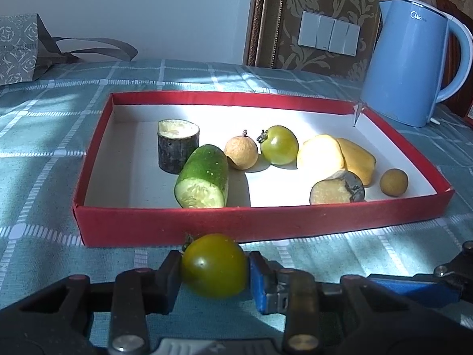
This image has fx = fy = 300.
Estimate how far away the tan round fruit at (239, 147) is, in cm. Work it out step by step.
Actual size ≈ 2.9 cm
Edge pixels: (232, 137), (252, 165)
Size in the image = √((252 − 232)² + (165 − 137)²) = 34 px
Depth = focal length × actual size ÷ size in the image = 300 × 2.9 ÷ 34 = 25.6 cm
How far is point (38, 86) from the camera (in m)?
0.40
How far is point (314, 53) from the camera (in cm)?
68.4
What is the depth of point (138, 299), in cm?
7.8
